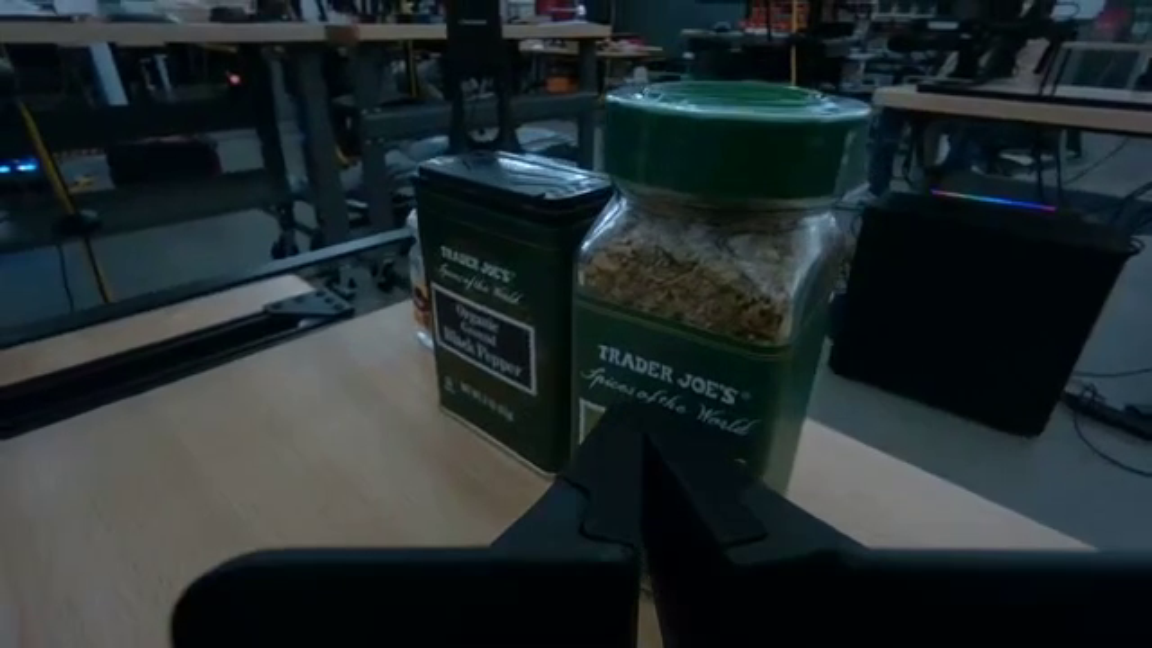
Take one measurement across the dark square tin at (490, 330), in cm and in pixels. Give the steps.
True size: about 8.5 cm
Opposite edges: (475, 427), (519, 153)
Apparent size = sqrt((519 - 475)^2 + (427 - 153)^2) = 278 px
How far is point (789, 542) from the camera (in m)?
0.059
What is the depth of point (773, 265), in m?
0.095
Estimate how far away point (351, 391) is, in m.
0.208
